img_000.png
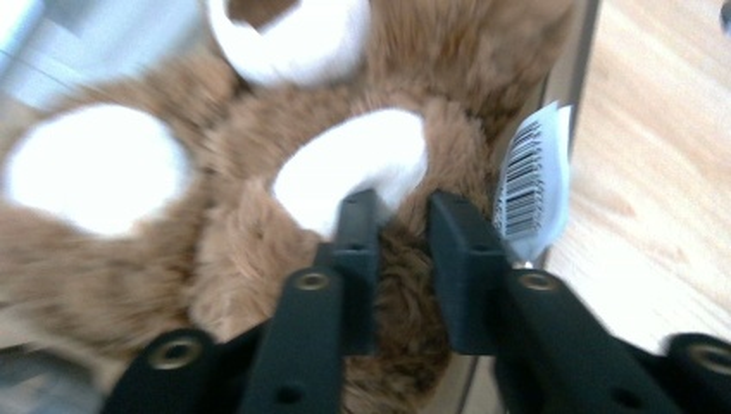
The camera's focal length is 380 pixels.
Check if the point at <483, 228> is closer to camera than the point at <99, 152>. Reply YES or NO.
YES

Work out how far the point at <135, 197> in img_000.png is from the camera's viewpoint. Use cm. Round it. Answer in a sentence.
From where the picture was taken, the point at <135, 197> in img_000.png is about 12 centimetres away.

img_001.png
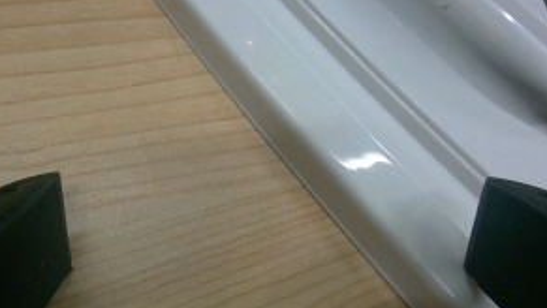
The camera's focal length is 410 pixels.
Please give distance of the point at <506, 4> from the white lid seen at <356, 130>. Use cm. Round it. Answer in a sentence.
Taking depth into account, the point at <506, 4> and the white lid seen at <356, 130> are 11 centimetres apart.

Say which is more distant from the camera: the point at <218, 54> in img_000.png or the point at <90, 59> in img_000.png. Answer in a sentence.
Between the point at <218, 54> in img_000.png and the point at <90, 59> in img_000.png, the greater distance from the camera belongs to the point at <90, 59> in img_000.png.

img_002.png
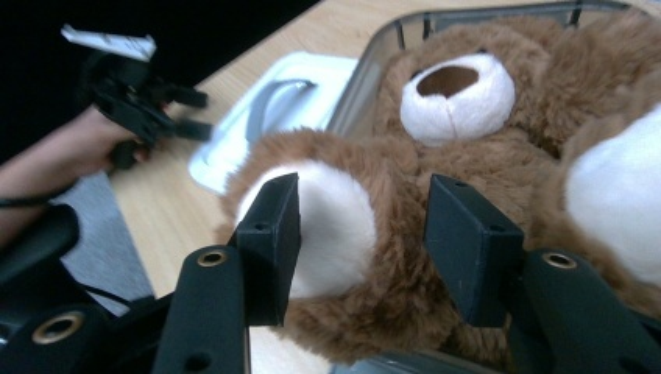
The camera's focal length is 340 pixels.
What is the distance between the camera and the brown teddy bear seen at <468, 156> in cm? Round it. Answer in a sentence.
The camera sees the brown teddy bear seen at <468, 156> at a depth of 19 centimetres.

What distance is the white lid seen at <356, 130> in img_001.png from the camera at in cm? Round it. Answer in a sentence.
The white lid seen at <356, 130> in img_001.png sits 13 centimetres from the camera.

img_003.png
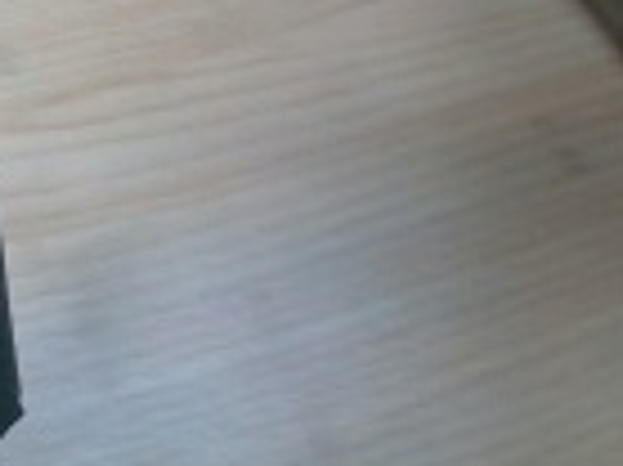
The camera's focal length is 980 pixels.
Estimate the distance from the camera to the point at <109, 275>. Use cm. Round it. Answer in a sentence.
In camera coordinates, the point at <109, 275> has a depth of 14 centimetres.

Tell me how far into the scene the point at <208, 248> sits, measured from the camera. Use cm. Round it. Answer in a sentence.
The distance between the lens and the point at <208, 248> is 14 centimetres.

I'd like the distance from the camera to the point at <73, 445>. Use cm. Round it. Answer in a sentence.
The estimated depth of the point at <73, 445> from the camera is 13 centimetres.

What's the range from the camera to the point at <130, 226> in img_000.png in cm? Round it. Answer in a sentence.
The picture puts the point at <130, 226> in img_000.png at a depth of 12 centimetres.

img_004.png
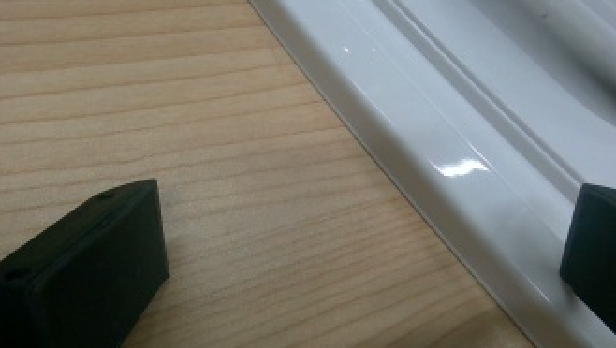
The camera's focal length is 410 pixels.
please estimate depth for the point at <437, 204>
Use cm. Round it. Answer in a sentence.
From the lens, the point at <437, 204> is about 11 centimetres away.

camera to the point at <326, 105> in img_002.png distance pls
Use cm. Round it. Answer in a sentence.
The point at <326, 105> in img_002.png is at a depth of 42 centimetres.

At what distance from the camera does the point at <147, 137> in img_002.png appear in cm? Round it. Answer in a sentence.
The point at <147, 137> in img_002.png is at a depth of 38 centimetres.

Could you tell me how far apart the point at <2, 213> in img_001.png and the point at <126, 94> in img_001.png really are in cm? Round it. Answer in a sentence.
As the crow flies, the point at <2, 213> in img_001.png to the point at <126, 94> in img_001.png is 7 centimetres.

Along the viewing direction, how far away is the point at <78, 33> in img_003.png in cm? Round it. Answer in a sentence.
The point at <78, 33> in img_003.png lies at roughly 17 centimetres from the camera.

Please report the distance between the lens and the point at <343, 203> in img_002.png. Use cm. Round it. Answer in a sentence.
The picture puts the point at <343, 203> in img_002.png at a depth of 13 centimetres.

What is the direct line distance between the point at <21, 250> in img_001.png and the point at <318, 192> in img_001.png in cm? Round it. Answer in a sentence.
The distance from the point at <21, 250> in img_001.png to the point at <318, 192> in img_001.png is 8 centimetres.

